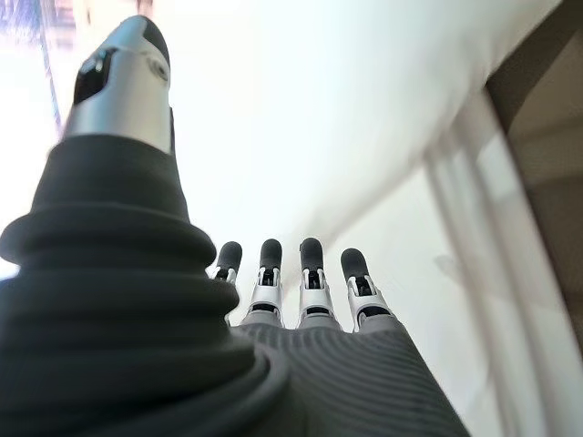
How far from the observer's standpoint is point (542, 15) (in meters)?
0.31

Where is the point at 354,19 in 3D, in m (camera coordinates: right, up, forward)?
(0.089, 0.200, 0.320)

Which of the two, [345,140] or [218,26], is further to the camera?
[218,26]

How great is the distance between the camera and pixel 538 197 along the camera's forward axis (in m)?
0.37

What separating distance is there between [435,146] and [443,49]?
0.12m

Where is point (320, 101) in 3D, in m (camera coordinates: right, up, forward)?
(0.058, 0.125, 0.359)

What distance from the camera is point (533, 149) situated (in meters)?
0.37

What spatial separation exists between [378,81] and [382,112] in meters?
0.03

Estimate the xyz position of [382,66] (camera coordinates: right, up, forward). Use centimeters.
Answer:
(11.6, 14.4, 31.1)

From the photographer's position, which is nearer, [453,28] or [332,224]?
[453,28]

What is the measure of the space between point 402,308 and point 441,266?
3.14 inches

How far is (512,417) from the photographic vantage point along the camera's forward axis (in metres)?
0.31

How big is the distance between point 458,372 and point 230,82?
1.678ft

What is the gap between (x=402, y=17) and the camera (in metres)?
0.29

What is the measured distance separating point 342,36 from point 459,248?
0.932ft

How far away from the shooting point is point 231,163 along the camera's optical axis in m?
0.52

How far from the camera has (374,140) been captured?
1.099 ft

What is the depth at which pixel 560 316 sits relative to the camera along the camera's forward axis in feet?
1.17

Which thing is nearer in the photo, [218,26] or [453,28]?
[453,28]

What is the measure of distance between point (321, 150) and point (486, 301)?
261mm

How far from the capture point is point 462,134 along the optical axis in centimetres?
38.8
